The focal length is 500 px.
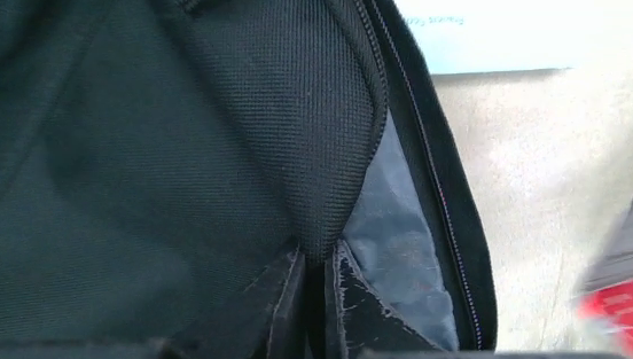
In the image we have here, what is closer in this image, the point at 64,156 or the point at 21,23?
the point at 21,23

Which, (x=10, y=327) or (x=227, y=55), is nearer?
(x=227, y=55)

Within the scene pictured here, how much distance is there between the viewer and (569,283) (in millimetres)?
276

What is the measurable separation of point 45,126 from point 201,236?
0.075 metres

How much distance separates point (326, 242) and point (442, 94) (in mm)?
128

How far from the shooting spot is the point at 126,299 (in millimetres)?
215

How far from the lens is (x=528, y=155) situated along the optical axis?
248 millimetres

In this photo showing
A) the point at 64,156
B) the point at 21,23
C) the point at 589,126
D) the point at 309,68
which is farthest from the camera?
the point at 589,126

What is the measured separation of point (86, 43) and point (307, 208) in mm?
121

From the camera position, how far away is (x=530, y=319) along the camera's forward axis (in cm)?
28.1

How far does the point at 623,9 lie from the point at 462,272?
17.1 centimetres

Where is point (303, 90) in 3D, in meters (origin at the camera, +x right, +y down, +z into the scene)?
(-0.003, -0.025, 0.137)

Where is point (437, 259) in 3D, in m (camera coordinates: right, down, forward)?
(0.037, 0.024, 0.150)

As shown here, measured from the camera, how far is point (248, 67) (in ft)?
0.487

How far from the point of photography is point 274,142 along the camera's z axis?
143 mm

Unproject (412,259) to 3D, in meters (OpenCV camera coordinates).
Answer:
(0.029, 0.024, 0.151)

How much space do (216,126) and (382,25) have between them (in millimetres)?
89

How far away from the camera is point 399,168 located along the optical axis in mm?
147

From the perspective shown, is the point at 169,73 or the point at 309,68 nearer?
the point at 309,68

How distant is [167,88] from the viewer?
19.8cm

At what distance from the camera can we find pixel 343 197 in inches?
5.27

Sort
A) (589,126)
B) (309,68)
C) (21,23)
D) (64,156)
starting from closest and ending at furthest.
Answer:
(309,68)
(21,23)
(64,156)
(589,126)

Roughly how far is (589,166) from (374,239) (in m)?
0.167
